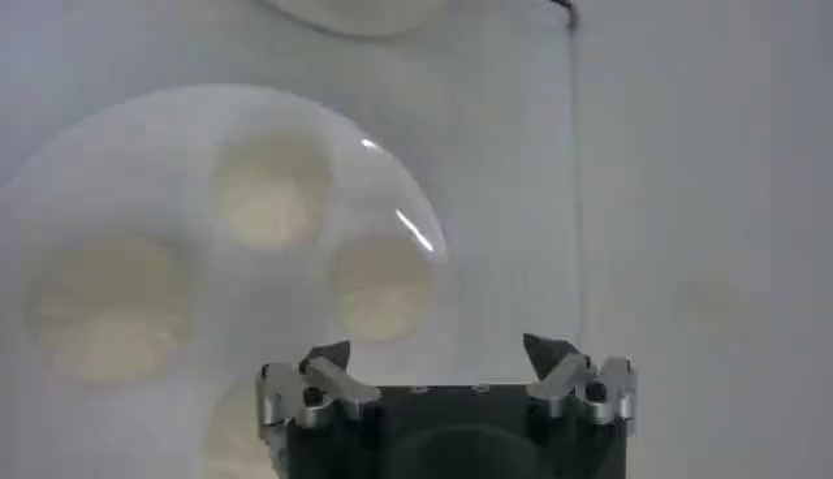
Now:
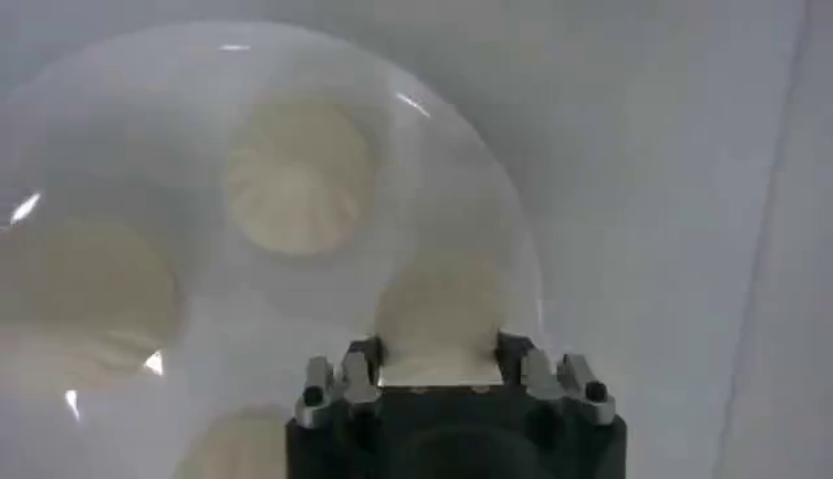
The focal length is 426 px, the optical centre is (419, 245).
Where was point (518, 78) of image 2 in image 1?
[391, 123]
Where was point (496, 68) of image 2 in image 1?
[376, 118]
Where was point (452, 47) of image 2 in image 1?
[346, 107]
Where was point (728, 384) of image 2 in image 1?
[560, 307]
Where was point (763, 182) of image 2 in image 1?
[550, 175]
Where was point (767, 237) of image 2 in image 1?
[560, 209]
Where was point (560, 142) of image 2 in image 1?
[425, 162]
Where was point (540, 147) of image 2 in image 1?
[414, 167]
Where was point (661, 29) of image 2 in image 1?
[471, 86]
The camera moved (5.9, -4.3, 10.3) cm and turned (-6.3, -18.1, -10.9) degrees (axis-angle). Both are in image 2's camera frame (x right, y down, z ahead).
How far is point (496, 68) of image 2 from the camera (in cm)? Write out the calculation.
Match in image 1: (376, 118)
Lens distortion: small
Corrected for the turn = (376, 118) rotated by (6.3, 18.1, 10.9) degrees = (544, 68)
Parallax in x = 544 - 496 = 48 px
Pixels from centre = 544 - 419 = 125 px
Depth = (focal length · move right - pixels from centre · move ahead) / parallax = (426 · 5.9 - 125 · 10.3) / 48 = (2513.4 - 1287.5) / 48 = 1225.9 / 48 = 25.5 cm
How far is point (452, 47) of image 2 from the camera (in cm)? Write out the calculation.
Match in image 1: (346, 107)
Lens distortion: small
Corrected for the turn = (346, 107) rotated by (6.3, 18.1, 10.9) degrees = (514, 53)
Parallax in x = 514 - 452 = 62 px
Pixels from centre = 514 - 419 = 95 px
Depth = (focal length · move right - pixels from centre · move ahead) / parallax = (426 · 5.9 - 95 · 10.3) / 62 = (2513.4 - 978.5) / 62 = 1534.9 / 62 = 24.8 cm
